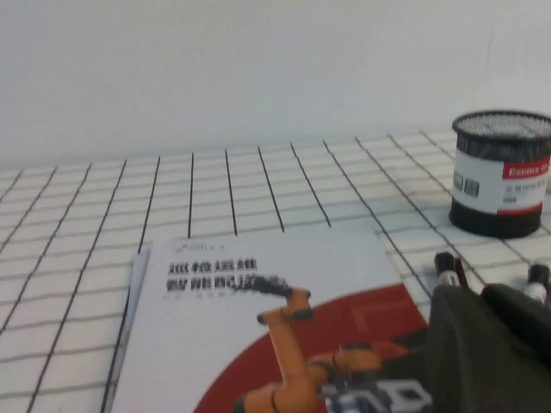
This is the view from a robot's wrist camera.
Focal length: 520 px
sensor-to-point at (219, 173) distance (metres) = 0.693
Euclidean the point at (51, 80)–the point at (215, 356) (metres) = 0.520
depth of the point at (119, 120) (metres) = 0.752
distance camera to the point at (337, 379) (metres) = 0.340
